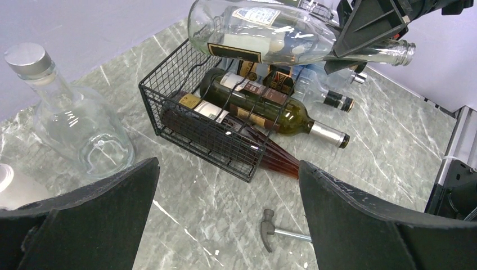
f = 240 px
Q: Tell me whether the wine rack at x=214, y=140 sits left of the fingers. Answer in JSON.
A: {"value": true}
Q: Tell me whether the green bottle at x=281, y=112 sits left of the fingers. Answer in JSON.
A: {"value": false}
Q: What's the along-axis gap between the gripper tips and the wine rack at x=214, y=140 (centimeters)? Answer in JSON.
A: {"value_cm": 17.4}
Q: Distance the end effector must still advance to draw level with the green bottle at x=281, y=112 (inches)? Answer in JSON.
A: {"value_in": 9.1}
